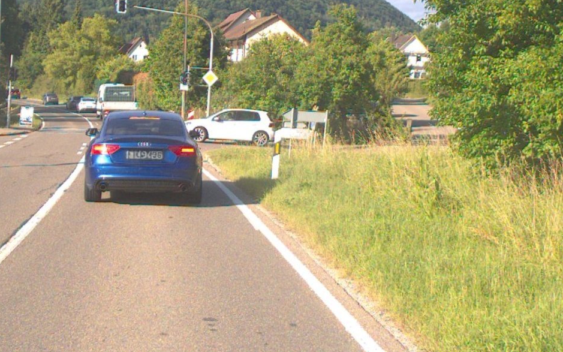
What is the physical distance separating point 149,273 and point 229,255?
152 centimetres

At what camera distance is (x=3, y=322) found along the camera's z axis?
21.6ft

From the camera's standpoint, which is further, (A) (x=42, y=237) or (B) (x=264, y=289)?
(A) (x=42, y=237)

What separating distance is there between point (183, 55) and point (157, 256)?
204 feet

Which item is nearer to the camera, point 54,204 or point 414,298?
point 414,298

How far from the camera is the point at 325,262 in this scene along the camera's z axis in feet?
32.0

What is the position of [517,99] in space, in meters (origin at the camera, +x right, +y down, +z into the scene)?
(3.48, -1.08, 14.51)

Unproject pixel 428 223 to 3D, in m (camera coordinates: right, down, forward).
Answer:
(1.72, 0.52, 11.57)

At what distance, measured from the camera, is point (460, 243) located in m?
9.92

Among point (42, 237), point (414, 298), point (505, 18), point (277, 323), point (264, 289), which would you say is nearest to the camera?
point (277, 323)

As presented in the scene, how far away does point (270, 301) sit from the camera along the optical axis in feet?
25.2

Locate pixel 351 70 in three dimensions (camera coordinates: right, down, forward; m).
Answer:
(3.31, -4.74, 45.78)

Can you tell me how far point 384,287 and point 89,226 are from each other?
511 cm

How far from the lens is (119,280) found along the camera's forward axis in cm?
834

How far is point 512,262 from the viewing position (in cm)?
838

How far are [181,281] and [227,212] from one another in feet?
17.6

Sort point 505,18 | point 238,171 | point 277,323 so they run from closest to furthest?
point 277,323, point 505,18, point 238,171

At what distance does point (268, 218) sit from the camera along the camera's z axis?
13258 mm

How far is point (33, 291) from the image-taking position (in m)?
7.78

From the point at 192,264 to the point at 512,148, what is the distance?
7.53m

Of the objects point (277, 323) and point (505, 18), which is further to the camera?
point (505, 18)

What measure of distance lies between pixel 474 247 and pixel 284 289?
7.13ft

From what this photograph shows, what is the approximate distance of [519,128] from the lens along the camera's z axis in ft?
50.3
